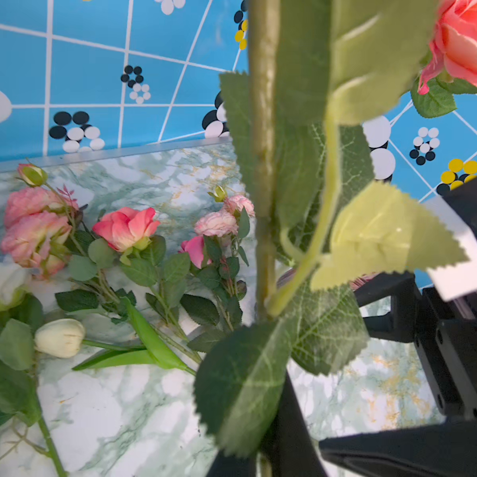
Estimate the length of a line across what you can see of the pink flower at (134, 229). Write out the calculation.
Actual span ≈ 6.1 cm
Opposite edges: (114, 212), (148, 242)
Span in pixels = sqrt((148 - 114)^2 + (242 - 212)^2) = 45 px
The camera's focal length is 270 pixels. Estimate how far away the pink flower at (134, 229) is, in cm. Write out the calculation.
Distance from the camera = focal length * actual span / span in pixels = 270 * 6.1 / 45 = 36.6 cm
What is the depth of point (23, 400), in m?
0.252
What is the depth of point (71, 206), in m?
0.377
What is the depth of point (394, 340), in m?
0.209
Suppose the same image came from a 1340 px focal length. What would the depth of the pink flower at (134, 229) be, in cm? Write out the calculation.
Distance from the camera = focal length * actual span / span in pixels = 1340 * 6.1 / 45 = 181.6 cm
